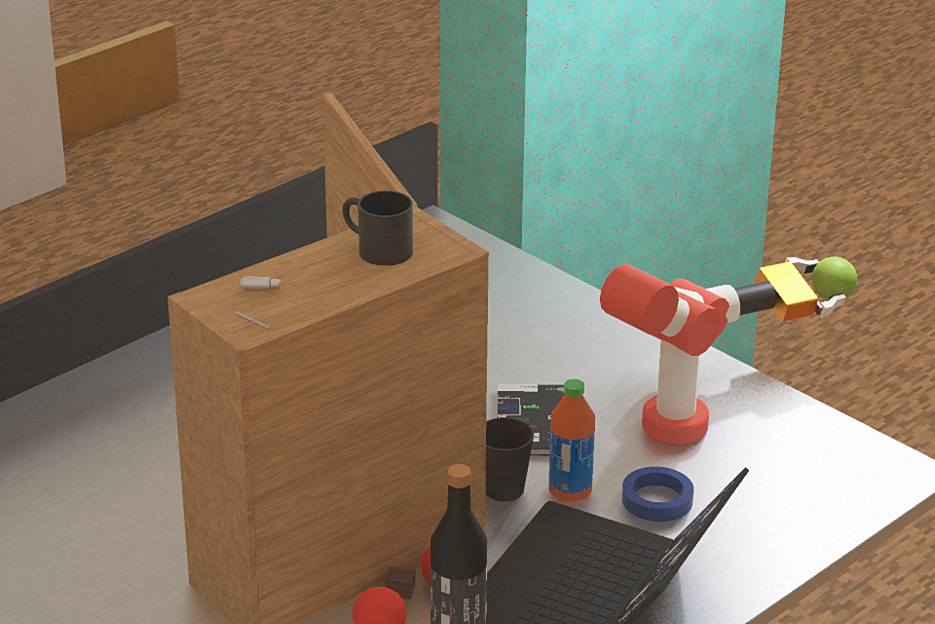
The camera is separated from the block @ <400, 581> by 311 cm.
The bottle @ <458, 558> has a depth from the camera of 290 cm.
Of the spot at <17, 82> and the laptop @ <588, 566>, the one sitting further away is the spot at <17, 82>.
The distance from the camera to the spot at <915, 614> is 439 cm.
